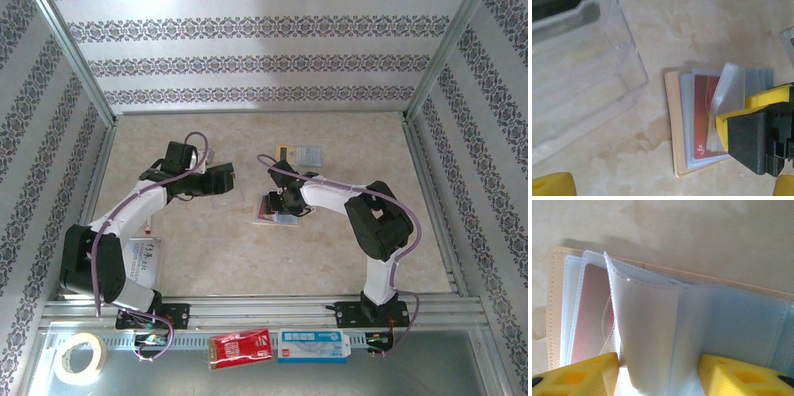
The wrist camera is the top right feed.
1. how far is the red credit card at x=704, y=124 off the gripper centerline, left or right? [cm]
right by 3.1
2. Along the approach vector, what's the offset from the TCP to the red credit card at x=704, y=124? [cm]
15.5
